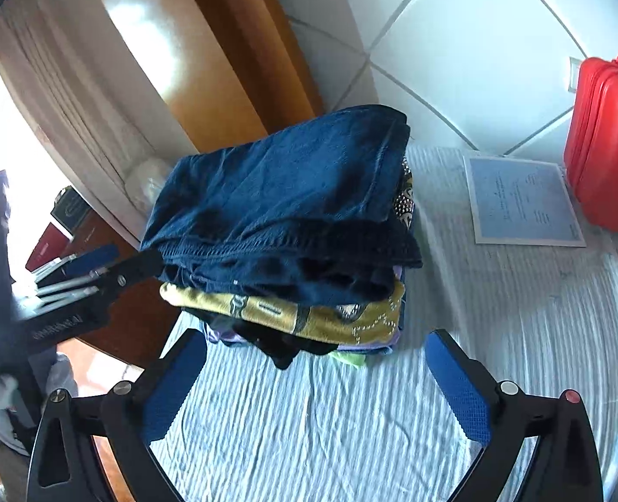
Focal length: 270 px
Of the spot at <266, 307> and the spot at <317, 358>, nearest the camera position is the spot at <266, 307>.
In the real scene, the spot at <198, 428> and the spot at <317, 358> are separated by 0.184 metres, point to point.
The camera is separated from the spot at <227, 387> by 0.287 metres.
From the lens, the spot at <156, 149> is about 0.988 metres away.
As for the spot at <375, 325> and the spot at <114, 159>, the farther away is the spot at <114, 159>.
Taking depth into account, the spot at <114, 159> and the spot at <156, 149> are 0.204 metres apart.
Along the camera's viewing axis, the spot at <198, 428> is 0.262 metres out.
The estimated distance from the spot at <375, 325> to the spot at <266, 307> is 0.070 metres.
